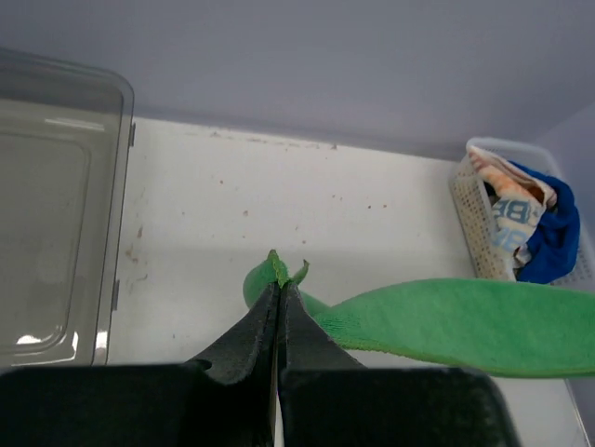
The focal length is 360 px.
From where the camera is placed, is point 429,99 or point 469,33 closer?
point 469,33

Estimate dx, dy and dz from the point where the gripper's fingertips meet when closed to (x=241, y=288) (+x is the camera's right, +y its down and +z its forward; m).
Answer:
(-0.085, 0.068, 0.395)

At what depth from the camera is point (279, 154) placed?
0.657m

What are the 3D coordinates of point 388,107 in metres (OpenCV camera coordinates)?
(0.154, -0.216, 0.657)

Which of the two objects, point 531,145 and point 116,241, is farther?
point 531,145

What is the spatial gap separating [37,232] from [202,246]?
21.1 centimetres

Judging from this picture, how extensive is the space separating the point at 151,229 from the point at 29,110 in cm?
24.1

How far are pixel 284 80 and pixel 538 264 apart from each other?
60.6 cm

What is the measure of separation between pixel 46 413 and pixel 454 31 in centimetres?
61.8

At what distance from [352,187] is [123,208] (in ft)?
1.304

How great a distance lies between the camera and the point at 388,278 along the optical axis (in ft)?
2.126

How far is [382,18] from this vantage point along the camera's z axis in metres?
0.481

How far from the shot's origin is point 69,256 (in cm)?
47.1

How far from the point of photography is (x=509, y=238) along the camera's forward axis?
0.607 meters

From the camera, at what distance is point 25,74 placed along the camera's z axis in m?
0.469

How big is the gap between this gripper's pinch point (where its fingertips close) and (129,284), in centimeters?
41.3

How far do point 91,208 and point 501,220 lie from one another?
0.646m

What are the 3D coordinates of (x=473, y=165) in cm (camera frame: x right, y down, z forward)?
(31.5, -11.3, 66.8)

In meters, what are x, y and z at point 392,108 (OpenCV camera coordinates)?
(0.163, -0.216, 0.662)

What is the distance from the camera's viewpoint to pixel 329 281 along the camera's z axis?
602 mm

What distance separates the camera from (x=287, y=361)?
2.91 inches

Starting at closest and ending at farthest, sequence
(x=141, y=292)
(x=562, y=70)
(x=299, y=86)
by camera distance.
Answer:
(x=141, y=292)
(x=299, y=86)
(x=562, y=70)

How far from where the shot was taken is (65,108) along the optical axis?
0.522 metres

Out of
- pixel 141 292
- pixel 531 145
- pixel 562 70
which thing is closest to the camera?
pixel 141 292

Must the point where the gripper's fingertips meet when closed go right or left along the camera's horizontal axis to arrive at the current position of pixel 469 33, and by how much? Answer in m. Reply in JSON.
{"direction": "right", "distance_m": 0.250}

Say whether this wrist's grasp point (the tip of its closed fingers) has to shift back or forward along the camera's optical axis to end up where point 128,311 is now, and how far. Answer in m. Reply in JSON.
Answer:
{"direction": "forward", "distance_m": 0.328}

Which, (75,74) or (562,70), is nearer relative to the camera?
(75,74)
